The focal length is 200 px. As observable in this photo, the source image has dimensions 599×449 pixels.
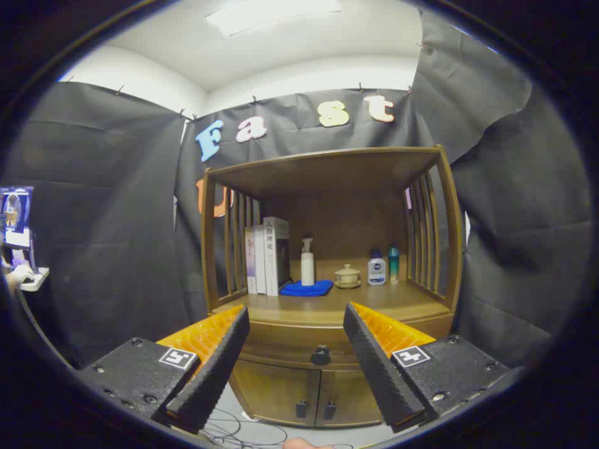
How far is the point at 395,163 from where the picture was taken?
0.406 metres

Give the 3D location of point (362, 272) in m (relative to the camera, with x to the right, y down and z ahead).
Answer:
(0.217, 0.187, 0.648)

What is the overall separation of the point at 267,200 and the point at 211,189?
30.3 centimetres

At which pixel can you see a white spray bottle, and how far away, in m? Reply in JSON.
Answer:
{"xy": [307, 262], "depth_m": 0.647}

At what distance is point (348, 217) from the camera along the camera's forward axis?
0.681 meters

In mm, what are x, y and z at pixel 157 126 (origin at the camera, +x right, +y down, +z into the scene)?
(-994, -801, 965)

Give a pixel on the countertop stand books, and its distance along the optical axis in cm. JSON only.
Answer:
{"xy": [268, 254], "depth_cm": 56.4}

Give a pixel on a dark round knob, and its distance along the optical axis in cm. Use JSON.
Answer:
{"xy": [321, 355], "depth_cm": 28.0}

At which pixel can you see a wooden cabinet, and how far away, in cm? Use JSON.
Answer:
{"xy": [329, 188], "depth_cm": 62.0}

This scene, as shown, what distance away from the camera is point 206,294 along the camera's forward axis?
39.2 cm

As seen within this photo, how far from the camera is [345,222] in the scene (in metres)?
0.681

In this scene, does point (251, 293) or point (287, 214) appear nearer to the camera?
point (251, 293)

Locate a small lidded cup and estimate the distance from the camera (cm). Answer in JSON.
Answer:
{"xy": [347, 276], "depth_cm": 58.6}

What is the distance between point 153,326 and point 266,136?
4.992 ft

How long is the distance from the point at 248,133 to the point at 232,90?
1.201 m

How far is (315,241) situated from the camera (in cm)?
69.7

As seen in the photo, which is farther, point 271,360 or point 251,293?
point 251,293

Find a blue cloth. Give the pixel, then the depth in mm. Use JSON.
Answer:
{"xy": [299, 290], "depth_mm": 555}

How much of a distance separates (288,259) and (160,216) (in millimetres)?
881

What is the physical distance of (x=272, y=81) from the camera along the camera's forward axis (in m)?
1.521

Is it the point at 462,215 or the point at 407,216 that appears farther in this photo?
the point at 462,215

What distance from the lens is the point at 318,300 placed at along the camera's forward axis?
1.612 ft

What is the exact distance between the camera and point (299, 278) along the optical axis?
69.5 centimetres
